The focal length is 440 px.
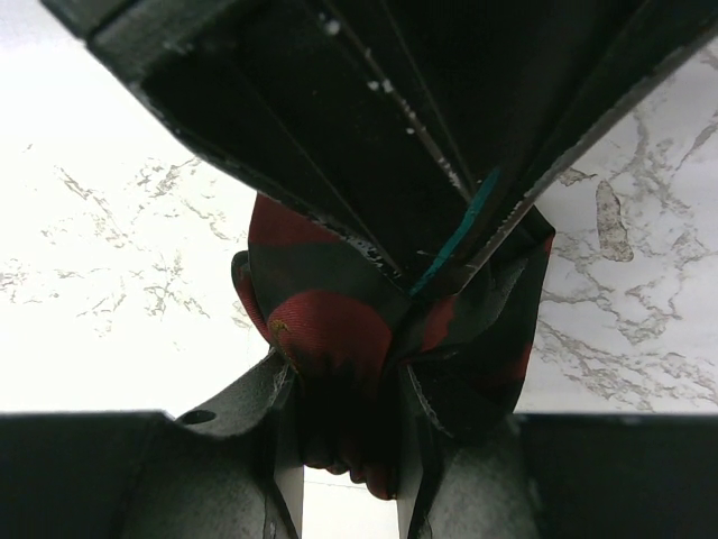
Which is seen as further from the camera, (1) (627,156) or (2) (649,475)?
(1) (627,156)

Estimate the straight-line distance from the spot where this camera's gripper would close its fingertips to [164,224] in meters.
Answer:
0.09

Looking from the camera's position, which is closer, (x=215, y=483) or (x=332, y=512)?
(x=215, y=483)

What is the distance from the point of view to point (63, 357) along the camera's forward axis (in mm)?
205

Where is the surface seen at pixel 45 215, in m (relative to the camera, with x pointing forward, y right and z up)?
(0.185, -0.133, 0.024)

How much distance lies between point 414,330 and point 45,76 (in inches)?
6.74

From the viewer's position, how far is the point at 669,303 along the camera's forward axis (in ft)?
0.46

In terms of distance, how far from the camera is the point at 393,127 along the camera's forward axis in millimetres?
61

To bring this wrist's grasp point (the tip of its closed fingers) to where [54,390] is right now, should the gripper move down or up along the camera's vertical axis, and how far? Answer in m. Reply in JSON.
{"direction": "down", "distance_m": 0.038}

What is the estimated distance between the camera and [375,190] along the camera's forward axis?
7.3cm

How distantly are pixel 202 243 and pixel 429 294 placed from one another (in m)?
0.10

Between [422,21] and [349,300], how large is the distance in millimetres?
63

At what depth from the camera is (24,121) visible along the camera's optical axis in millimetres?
174

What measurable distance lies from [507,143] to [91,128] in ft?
0.55

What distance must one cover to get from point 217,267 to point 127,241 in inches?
1.62

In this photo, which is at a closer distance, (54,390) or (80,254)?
(80,254)

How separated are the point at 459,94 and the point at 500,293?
3.26 inches

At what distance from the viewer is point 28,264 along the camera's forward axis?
0.19m

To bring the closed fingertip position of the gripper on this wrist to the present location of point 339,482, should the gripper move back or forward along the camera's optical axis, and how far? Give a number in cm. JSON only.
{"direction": "forward", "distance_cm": 3.8}

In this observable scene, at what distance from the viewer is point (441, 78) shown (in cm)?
5.7

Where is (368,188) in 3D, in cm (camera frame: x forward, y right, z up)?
(7.2, 0.2, 1.4)

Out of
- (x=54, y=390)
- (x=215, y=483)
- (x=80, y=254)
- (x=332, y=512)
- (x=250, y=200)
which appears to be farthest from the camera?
(x=54, y=390)

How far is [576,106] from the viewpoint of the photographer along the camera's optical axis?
0.193 feet

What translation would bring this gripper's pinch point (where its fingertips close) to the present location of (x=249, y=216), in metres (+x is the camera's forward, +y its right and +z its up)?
(0.015, -0.038, 0.041)

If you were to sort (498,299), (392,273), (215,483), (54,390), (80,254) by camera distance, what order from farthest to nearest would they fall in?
(54,390) > (80,254) > (498,299) > (392,273) > (215,483)

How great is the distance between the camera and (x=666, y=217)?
13.3cm

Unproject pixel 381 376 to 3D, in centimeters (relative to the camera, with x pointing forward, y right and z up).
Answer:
(9.5, 0.5, -2.3)
